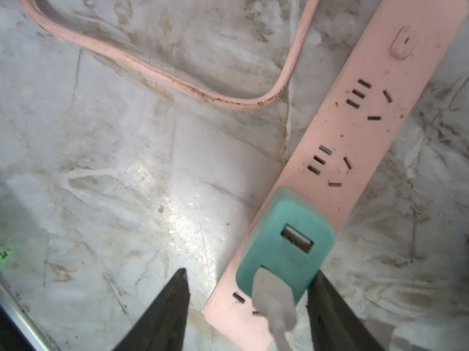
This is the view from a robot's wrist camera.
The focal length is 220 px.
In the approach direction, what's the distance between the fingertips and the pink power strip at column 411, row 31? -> Still 79 millimeters.
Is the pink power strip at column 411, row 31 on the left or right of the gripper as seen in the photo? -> Right, judging by the image.
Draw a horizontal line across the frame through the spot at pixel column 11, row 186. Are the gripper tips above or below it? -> The gripper tips appear below the spot at pixel column 11, row 186 in the frame.
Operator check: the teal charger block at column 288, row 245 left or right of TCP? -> I'd say right.
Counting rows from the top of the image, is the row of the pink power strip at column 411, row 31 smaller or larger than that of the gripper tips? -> The row number is smaller for the pink power strip at column 411, row 31.
